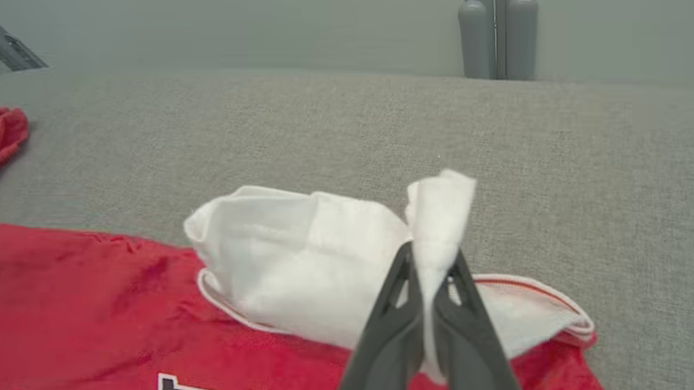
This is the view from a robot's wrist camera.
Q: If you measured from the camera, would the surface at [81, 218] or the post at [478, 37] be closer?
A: The surface at [81, 218].
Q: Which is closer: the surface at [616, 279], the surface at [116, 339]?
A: The surface at [616, 279].
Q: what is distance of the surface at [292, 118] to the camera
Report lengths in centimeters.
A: 31.7cm.
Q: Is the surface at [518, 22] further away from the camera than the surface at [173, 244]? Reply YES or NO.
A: YES.
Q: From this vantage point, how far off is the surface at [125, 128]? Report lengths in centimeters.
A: 36.9cm.
